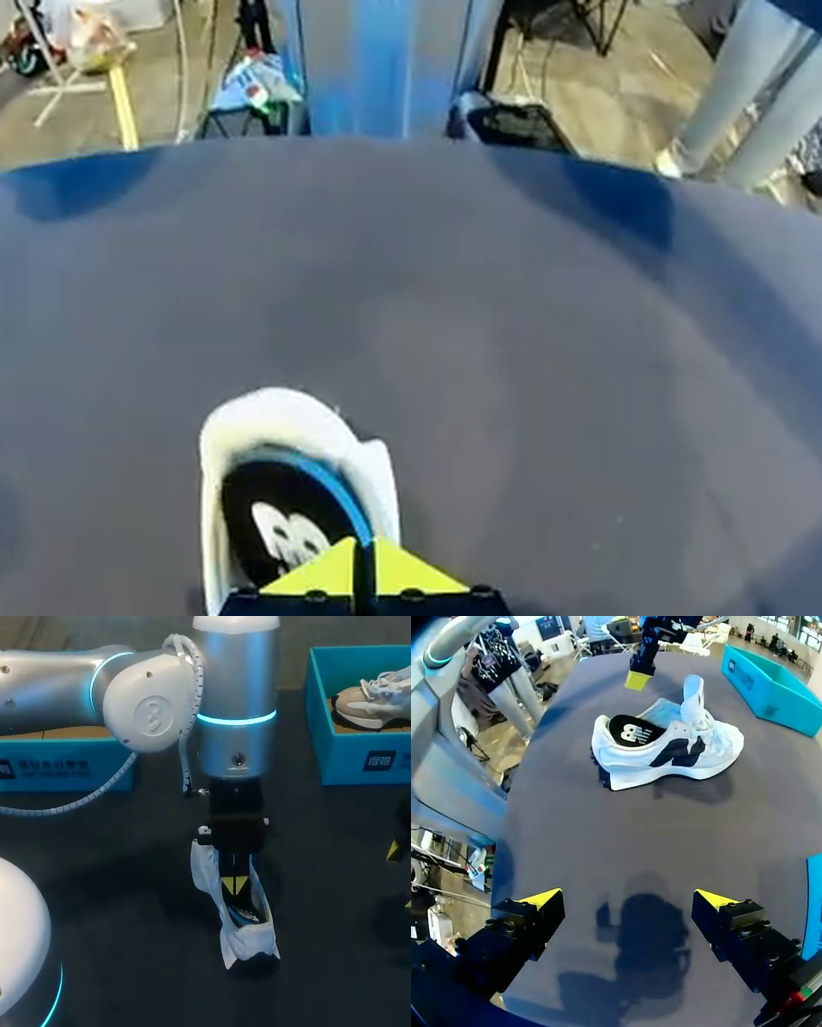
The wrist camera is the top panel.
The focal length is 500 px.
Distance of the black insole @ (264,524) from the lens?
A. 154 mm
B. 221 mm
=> A. 154 mm
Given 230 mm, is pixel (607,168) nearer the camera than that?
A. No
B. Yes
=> A. No
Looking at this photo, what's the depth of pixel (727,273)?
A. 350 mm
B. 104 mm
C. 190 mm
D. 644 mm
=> A. 350 mm
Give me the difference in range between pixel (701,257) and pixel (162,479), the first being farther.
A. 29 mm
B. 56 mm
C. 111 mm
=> C. 111 mm
